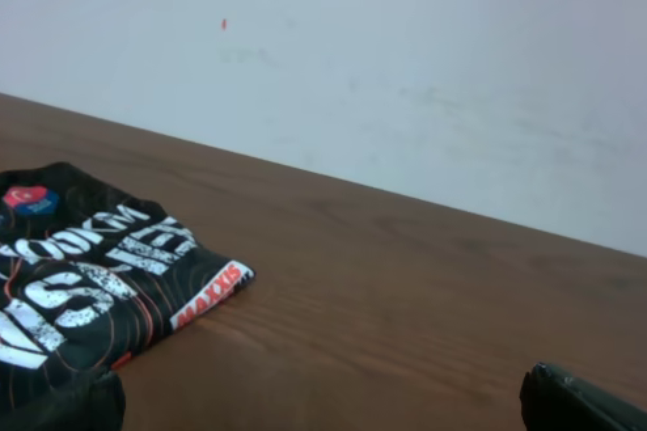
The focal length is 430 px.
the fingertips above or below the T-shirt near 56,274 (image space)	Below.
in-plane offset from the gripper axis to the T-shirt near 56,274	Left: 7.2 inches, down: 3.1 inches.
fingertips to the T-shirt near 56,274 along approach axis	7.0 inches.
